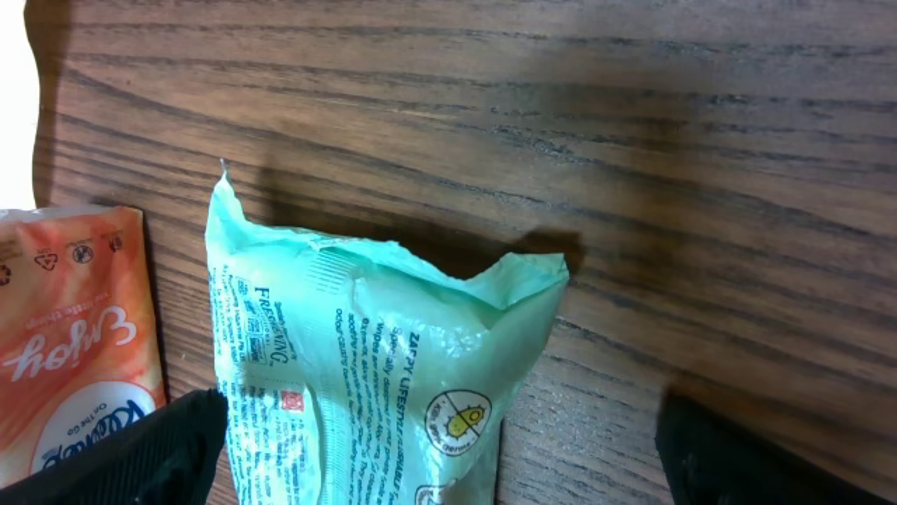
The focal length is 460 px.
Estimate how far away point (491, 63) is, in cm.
9.0
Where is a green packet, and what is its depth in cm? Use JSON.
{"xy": [363, 366], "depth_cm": 8.5}
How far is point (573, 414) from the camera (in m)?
0.10
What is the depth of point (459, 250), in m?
0.10
